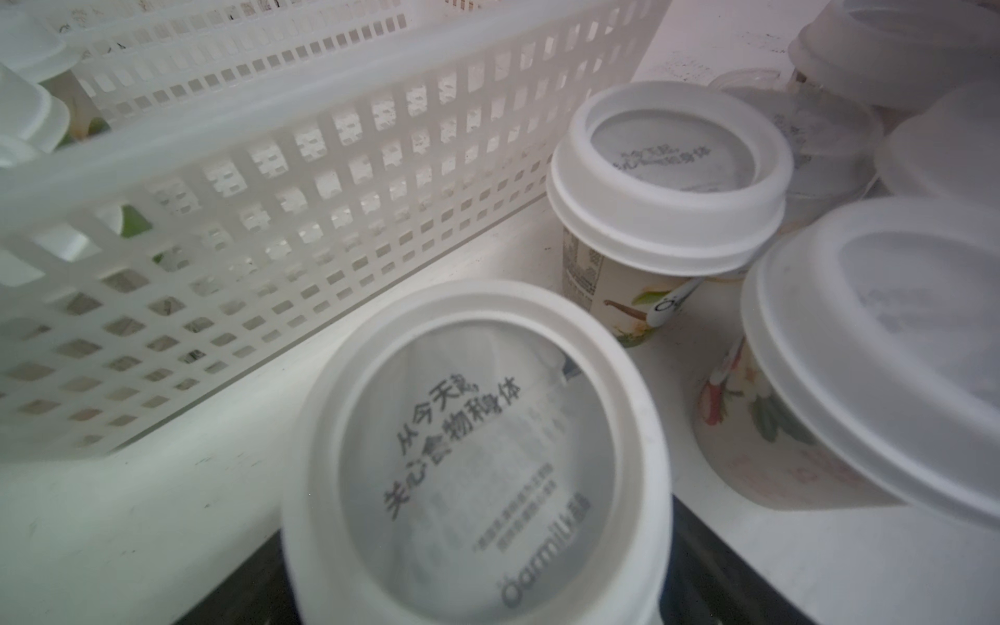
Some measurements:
Which side edge of the image does the yogurt cup at (672,170) manage to be nearer to than the cup lid at (852,328), left or right?
=> Left.
If you kept only the pixel columns with index below width / 2, would the cup lid at (852,328) still be visible?
=> No.
Turning the picture 90 degrees clockwise into portrait, which half would hold the white basket at (300,187), the top or bottom?
=> Top.
Which side should I shove the white basket at (300,187) from, left or right, so it slides out of the frame across the closer side edge?
=> Right.
Suppose a check flags an error unless the yogurt cup at (672,170) sits right of the gripper from the camera's view. Would the check pass?
=> Yes.
